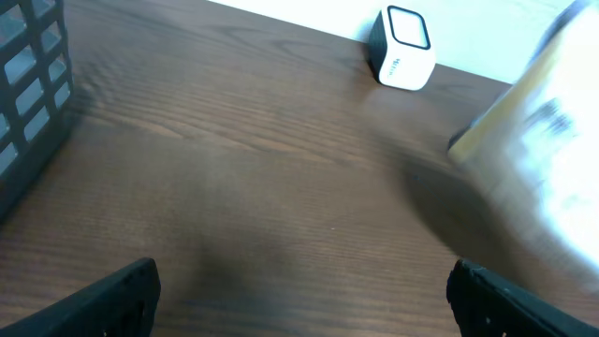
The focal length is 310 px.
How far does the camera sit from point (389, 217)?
0.30m

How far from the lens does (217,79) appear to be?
0.37 meters

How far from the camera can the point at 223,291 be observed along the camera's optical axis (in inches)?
8.32

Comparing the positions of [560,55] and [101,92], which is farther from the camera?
[101,92]

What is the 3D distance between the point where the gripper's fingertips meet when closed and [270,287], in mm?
140

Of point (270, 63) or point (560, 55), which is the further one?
point (270, 63)

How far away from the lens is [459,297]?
0.09m

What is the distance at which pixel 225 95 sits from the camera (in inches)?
14.07

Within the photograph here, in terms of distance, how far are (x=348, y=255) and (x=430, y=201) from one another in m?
0.13

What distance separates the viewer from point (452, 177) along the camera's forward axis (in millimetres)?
383

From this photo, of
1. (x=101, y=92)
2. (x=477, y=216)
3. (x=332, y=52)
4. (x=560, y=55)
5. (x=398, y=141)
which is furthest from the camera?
(x=332, y=52)

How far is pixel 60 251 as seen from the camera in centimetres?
19.8

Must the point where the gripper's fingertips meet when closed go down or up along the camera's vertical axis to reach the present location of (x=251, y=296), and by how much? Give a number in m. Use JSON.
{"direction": "down", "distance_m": 0.057}

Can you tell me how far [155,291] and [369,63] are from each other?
0.52 metres

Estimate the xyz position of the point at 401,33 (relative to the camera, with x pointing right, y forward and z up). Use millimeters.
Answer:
(152, 462, 207)

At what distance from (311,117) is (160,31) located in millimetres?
240

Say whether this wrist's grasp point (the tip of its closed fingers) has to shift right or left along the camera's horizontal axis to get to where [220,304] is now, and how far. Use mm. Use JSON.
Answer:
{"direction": "left", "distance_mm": 54}

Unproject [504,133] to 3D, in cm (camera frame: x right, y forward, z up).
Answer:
(13.4, 19.8, 2.3)

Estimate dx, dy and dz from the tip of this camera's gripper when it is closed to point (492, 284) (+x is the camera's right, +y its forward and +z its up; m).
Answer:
(0.049, -0.020, 0.005)

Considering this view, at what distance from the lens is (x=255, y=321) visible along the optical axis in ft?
0.67

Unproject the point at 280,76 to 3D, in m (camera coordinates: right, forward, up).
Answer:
(-0.029, 0.420, 0.128)

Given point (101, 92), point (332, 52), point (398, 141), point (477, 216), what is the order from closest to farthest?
point (101, 92) → point (477, 216) → point (398, 141) → point (332, 52)

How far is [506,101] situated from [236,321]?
231 millimetres

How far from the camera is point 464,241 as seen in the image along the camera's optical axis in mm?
313

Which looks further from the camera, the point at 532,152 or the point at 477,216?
the point at 477,216

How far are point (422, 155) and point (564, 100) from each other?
0.750ft

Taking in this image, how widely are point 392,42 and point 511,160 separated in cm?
31.0
